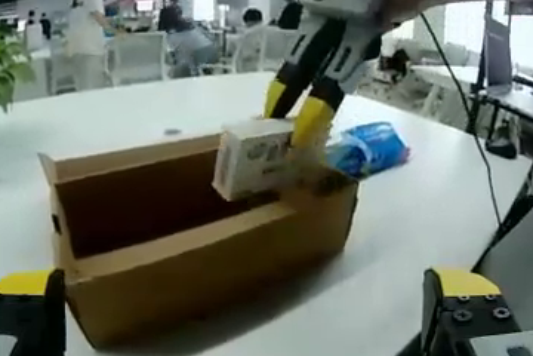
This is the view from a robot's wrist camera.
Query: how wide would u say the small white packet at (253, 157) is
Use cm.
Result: Close to 6 cm.
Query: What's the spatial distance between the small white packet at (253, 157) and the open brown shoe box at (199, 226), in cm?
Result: Close to 17 cm.
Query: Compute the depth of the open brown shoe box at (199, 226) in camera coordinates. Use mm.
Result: Estimated at 382 mm.
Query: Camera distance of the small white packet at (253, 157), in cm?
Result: About 26 cm from the camera.
